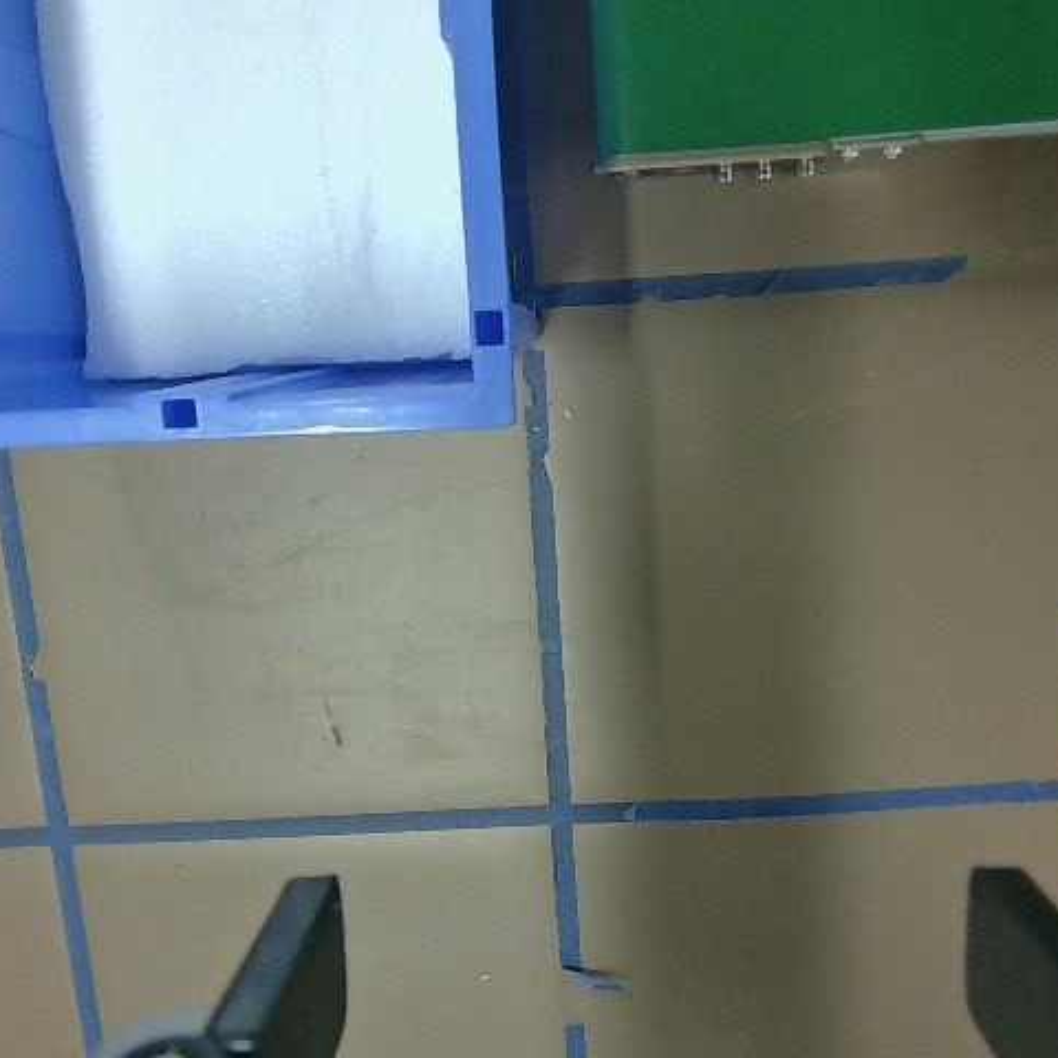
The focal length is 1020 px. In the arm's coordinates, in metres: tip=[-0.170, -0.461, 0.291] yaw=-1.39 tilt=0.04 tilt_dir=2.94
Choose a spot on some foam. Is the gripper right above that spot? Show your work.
Foam: at (261, 153)
Where the gripper would land: (610, 559)
Gap right in the image: about -0.134 m
Gap up in the image: about 0.170 m
Image right, in the arm's axes = (cos(yaw), sin(yaw)) = (cos(-1.39), sin(-1.39)) = (0.180, -0.984)
Image up, in the arm's axes = (-sin(yaw), cos(yaw)) = (0.984, 0.180)
Move = gap right * image right + gap up * image up = -0.134 * (0.180, -0.984) + 0.170 * (0.984, 0.180) = (0.143, 0.162) m
New position = tip + move = (-0.170, -0.461) + (0.143, 0.162) = (-0.027, -0.299) m
Distance to move = sqrt(0.143^2 + 0.162^2) = 0.216 m
Lined up (within 0.02 m)? 0.216 >= 0.02, so no
